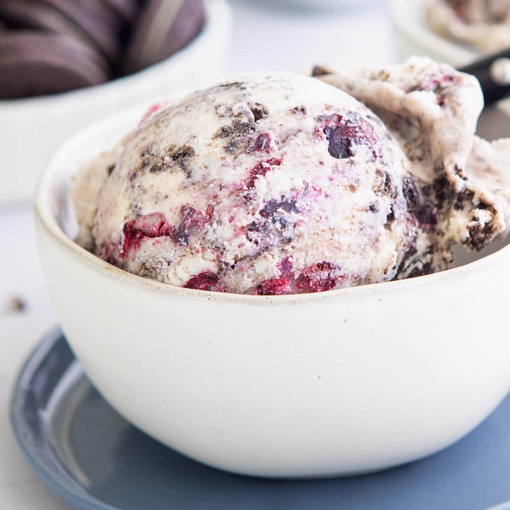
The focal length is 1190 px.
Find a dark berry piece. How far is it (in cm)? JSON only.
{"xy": [204, 282], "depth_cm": 22.2}
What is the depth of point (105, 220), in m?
0.238
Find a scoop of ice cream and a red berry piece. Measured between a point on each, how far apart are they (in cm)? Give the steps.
Scoop of ice cream: at (262, 193), depth ≈ 22.3 cm
Red berry piece: at (144, 230), depth ≈ 22.8 cm
Gap across the image ≈ 2.4 cm
Depth gap = 22.8 − 22.3 = 0.5 cm
Straight-line distance = √(gap across the image² + depth gap²) = √(2.4² + 0.5²) = 2.5 cm
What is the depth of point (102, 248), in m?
0.238
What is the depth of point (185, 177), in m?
0.227
